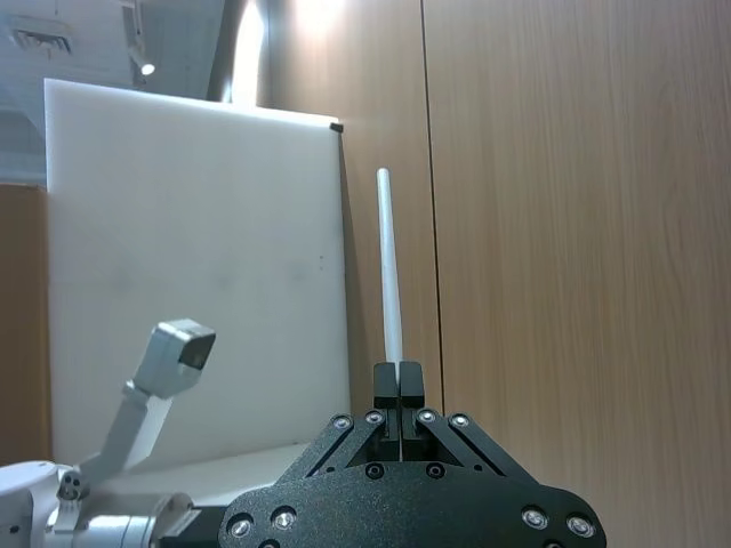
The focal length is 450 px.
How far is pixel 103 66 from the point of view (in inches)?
110.16

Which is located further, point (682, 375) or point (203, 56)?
point (203, 56)

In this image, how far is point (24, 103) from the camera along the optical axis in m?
2.84

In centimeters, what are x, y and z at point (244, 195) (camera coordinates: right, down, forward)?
(-23.9, -15.2, 87.2)

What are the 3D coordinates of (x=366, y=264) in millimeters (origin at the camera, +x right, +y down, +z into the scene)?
(-3, -19, 863)

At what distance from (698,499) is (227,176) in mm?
819

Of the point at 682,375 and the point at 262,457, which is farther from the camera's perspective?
the point at 262,457

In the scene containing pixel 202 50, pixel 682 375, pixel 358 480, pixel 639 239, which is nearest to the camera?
pixel 358 480

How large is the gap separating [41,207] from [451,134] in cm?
66.9

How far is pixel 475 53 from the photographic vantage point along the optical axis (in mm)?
553

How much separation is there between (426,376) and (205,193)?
52.5cm

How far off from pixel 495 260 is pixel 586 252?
0.414 feet

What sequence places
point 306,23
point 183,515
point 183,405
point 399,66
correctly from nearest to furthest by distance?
point 183,515 → point 399,66 → point 183,405 → point 306,23

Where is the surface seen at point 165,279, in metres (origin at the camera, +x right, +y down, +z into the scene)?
(-0.367, 0.009, 0.810)

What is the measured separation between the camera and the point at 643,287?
0.37 metres

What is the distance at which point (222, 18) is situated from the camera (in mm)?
2625

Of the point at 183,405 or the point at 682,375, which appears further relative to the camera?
the point at 183,405

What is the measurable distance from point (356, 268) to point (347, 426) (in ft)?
2.51

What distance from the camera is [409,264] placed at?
28.09 inches

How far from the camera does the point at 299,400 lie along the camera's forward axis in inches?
35.94

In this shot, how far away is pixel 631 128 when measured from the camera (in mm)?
373

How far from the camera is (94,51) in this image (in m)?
2.69

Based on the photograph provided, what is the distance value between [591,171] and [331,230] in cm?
60.3
